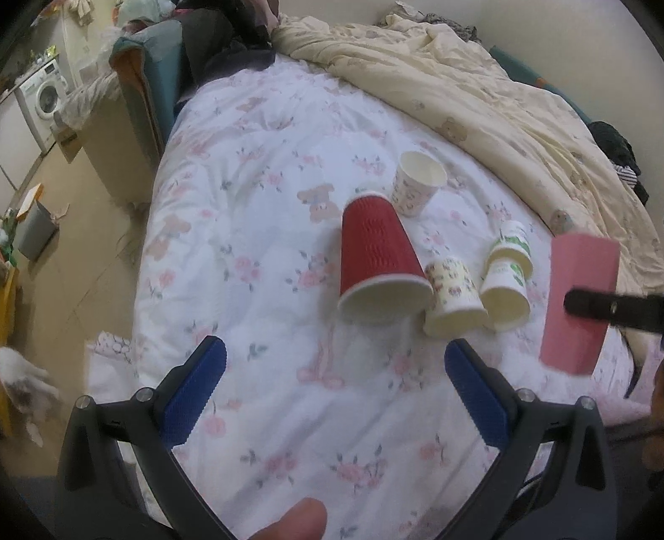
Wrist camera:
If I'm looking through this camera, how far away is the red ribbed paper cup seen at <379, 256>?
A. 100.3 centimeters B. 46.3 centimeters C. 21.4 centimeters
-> C
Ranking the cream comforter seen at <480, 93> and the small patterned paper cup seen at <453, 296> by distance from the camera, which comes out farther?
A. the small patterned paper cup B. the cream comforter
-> B
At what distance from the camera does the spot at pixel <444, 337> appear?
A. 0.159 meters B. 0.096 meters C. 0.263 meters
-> C
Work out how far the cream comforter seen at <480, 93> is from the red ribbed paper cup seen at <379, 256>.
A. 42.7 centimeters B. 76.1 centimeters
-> B
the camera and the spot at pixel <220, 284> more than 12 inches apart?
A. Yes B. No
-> B
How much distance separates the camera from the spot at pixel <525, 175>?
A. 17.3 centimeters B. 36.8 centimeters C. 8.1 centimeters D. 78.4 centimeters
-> B
